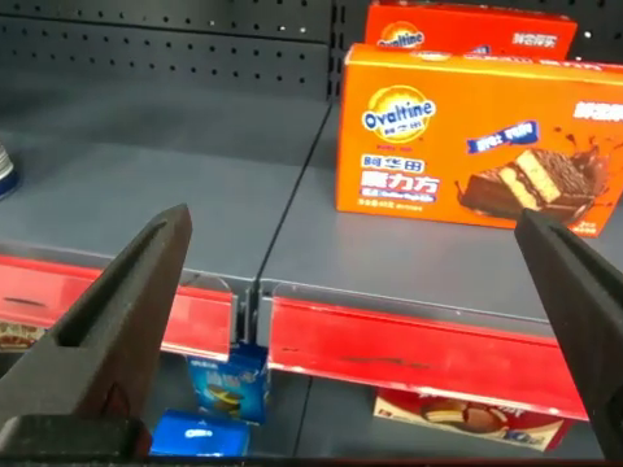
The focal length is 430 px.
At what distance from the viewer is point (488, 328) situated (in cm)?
21.7

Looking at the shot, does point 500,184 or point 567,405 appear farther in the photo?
point 500,184

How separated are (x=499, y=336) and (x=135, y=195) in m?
0.253

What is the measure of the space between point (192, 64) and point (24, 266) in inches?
11.94

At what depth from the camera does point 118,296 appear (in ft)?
0.293

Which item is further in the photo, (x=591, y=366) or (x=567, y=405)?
(x=567, y=405)

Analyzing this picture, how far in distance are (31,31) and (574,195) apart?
57.2 cm

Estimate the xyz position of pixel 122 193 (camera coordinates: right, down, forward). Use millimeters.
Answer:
(-135, -28, 307)

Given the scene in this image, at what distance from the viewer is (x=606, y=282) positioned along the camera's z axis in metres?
0.089

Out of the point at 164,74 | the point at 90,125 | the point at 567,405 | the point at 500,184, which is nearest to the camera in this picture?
the point at 567,405

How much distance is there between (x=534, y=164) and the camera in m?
0.248

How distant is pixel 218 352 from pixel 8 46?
0.488 metres

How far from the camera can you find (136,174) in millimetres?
329

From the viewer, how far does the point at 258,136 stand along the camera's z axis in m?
0.387

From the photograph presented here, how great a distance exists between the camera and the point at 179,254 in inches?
4.52

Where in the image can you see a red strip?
(434, 350)

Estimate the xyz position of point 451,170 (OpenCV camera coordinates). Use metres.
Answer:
(0.087, -0.039, 0.260)

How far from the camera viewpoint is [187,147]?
36.6 cm
